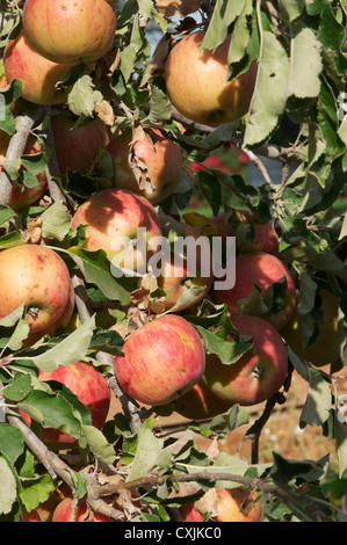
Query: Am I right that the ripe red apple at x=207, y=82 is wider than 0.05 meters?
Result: yes
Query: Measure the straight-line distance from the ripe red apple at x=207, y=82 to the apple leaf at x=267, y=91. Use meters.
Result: Just about 0.133 meters.
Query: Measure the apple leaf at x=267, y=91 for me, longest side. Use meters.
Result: I'd say 0.082 meters.
